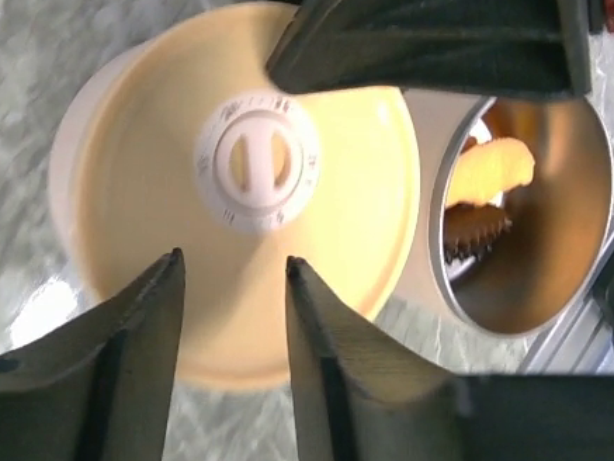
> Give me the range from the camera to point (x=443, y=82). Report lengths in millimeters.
The depth is 141 millimeters.
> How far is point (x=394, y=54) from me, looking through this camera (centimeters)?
It's about 14 centimeters away.
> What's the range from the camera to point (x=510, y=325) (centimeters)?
Roughly 26 centimeters.
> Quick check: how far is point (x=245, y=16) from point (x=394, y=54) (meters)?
Roughly 0.04 meters in a straight line.
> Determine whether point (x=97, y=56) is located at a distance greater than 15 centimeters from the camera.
yep
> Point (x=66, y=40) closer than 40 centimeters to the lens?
yep
